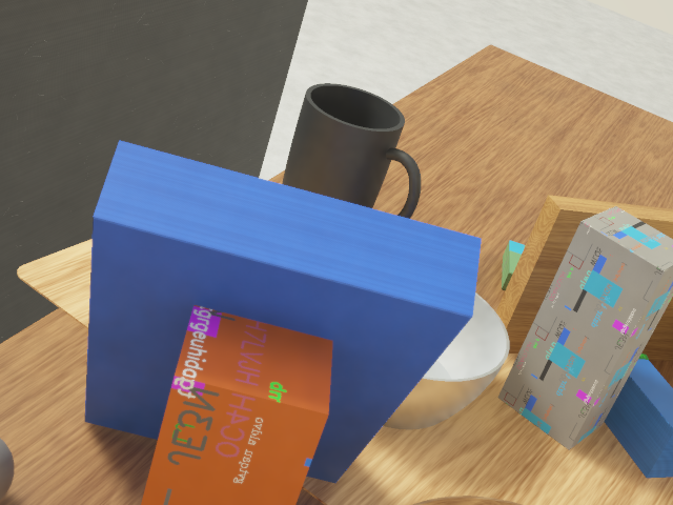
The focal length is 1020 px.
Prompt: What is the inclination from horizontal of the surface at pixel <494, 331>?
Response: ~84 degrees

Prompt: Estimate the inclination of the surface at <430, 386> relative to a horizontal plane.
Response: ~85 degrees

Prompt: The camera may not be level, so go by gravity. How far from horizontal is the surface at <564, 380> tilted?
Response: ~90 degrees

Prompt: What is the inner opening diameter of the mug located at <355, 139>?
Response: ~7.8 centimetres

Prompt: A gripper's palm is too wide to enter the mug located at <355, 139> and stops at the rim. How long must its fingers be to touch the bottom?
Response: ~10.6 centimetres

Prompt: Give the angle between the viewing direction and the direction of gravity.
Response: ~61 degrees

